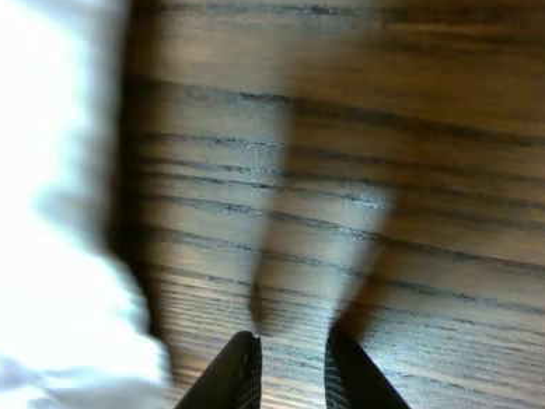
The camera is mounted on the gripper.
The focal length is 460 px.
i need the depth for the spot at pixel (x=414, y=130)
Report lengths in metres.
Approximately 0.061 metres.
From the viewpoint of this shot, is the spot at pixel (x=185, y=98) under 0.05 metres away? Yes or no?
No.
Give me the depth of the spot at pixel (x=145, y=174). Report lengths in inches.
Approximately 3.1 inches.
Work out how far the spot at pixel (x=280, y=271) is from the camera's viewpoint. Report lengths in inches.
Approximately 3.4 inches.
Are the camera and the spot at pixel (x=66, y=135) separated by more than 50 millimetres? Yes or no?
Yes.
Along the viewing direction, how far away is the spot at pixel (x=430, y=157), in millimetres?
Approximately 63 millimetres.
